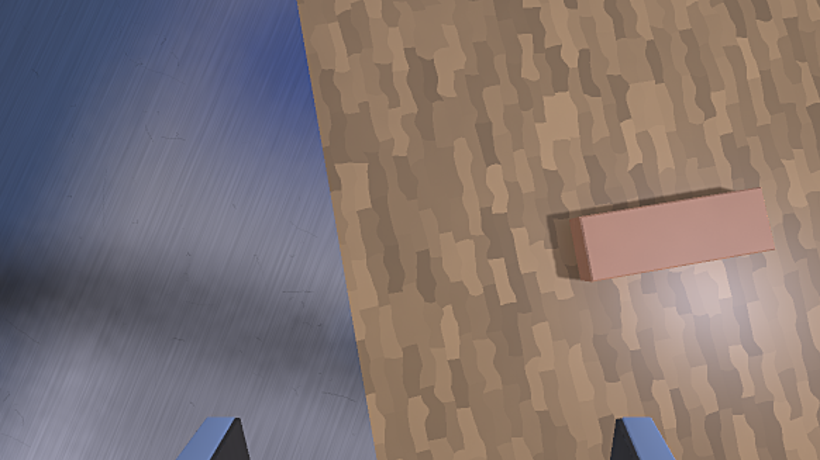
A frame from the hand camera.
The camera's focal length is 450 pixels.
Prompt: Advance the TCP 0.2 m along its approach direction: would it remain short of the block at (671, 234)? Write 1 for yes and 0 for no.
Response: 0

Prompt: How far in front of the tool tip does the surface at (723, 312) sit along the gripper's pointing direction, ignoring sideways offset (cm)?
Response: 14.0 cm forward.

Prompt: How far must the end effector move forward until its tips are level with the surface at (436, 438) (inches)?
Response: Roughly 3.8 in ahead of the tips.

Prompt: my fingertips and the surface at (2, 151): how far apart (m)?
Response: About 0.301 m straight-line.

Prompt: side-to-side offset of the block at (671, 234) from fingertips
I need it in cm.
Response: Close to 12.7 cm right.

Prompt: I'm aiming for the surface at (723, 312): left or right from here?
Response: Hmm, right.

